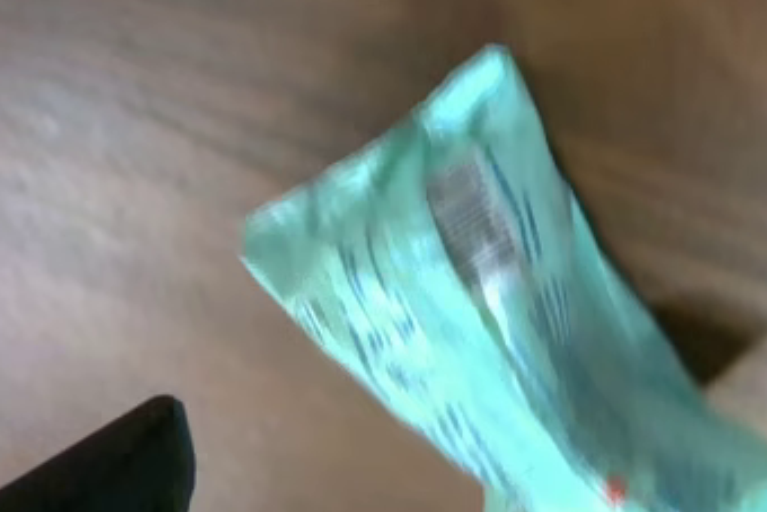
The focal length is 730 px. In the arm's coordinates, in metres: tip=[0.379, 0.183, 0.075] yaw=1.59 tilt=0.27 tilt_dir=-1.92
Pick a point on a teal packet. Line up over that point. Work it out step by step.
Teal packet: pixel (499, 357)
Going straight down, the gripper lands at: (535, 328)
Gap right in the picture ~ -0.006 m
Gap up in the picture ~ -0.005 m
Picture right, in the arm's axes = (cos(yaw), sin(yaw)) = (cos(1.59), sin(1.59)) = (-0.019, 1.000)
Picture up, in the arm's axes = (-sin(yaw), cos(yaw)) = (-1.000, -0.019)
Move = gap right * picture right + gap up * picture up = -0.006 * (-0.019, 1.000) + (-0.005) * (-1.000, -0.019) = (0.005, -0.006) m
Target = tip + move = (0.379, 0.183) + (0.005, -0.006) = (0.384, 0.177) m
Length of the move = sqrt(0.005**2 + (-0.006)**2) = 0.008 m
Lined up already (within 0.02 m)? 0.008 < 0.02, so yes
